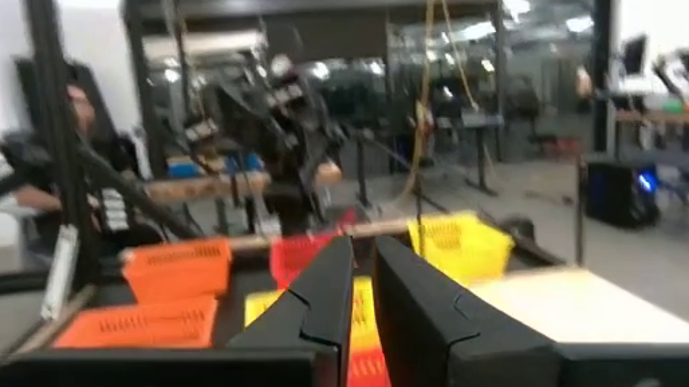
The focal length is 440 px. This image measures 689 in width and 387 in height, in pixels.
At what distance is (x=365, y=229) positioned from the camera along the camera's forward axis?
850 millimetres

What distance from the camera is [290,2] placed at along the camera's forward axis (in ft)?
12.17

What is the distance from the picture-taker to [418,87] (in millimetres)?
4098

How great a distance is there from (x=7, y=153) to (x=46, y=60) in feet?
1.32

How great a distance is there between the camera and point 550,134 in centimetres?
437.7

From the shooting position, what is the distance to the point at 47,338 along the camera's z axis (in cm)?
55.7

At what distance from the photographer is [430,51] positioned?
409.5 cm

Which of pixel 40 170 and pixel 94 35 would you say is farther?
pixel 94 35

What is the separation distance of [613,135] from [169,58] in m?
3.49

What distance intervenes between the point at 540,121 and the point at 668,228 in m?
1.61

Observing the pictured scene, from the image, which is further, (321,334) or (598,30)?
(598,30)

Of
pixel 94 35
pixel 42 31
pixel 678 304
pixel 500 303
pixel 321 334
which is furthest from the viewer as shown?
pixel 94 35

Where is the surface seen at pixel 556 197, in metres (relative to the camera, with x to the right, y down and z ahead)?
(1.846, 0.035, 3.839)

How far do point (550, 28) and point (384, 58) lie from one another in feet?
5.49

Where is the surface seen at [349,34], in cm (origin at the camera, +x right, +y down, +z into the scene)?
(3.9, -142.3, 387.5)

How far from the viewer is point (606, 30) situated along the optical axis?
417.1 centimetres

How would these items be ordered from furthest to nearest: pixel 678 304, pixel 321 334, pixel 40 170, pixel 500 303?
pixel 678 304, pixel 40 170, pixel 500 303, pixel 321 334

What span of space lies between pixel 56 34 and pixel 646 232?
354.1cm

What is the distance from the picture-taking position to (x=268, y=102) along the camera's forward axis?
584 millimetres

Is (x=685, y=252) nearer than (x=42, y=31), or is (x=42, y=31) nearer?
(x=42, y=31)

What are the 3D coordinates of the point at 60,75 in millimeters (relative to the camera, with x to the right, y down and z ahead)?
(-455, -189, 677)

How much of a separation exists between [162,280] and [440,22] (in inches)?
158.01

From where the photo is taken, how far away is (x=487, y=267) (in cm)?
62.2
